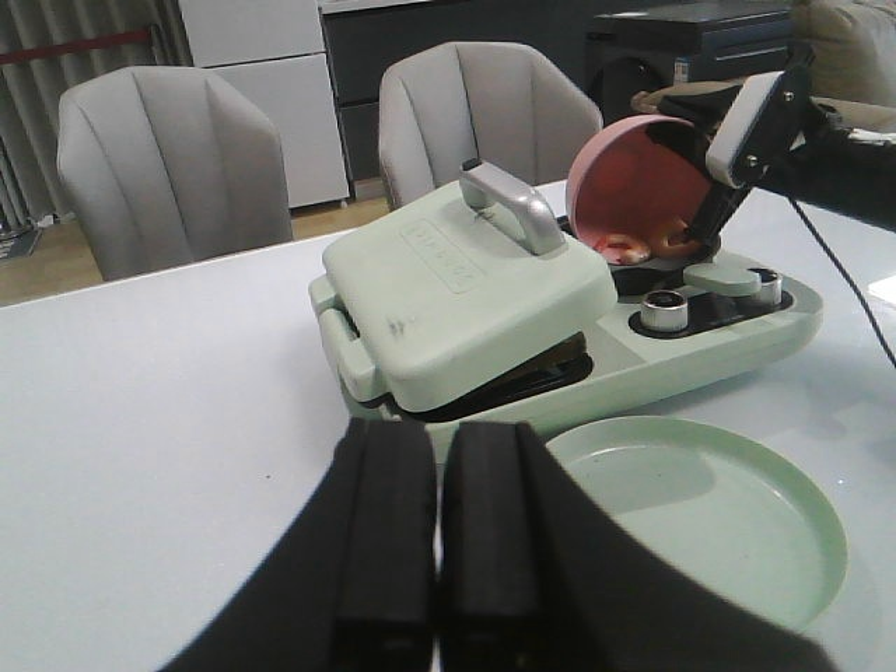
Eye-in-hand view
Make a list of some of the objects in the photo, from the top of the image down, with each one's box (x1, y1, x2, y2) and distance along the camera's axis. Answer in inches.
gray upholstered chair: [379, 42, 602, 207], 57.2 in
gray upholstered chair: [57, 66, 293, 280], 64.2 in
light green breakfast machine: [309, 164, 822, 461], 18.0 in
light green plate: [547, 417, 847, 630], 16.6 in

